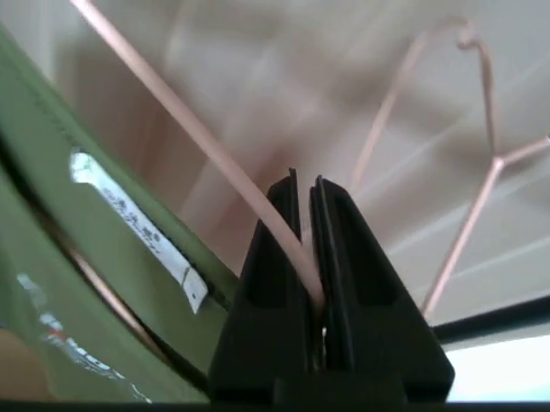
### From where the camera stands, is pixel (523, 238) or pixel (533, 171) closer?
pixel (533, 171)

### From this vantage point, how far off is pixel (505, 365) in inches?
38.6

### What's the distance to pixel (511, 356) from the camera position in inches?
38.1

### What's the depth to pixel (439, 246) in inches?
26.8

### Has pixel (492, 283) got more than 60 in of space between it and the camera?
No.

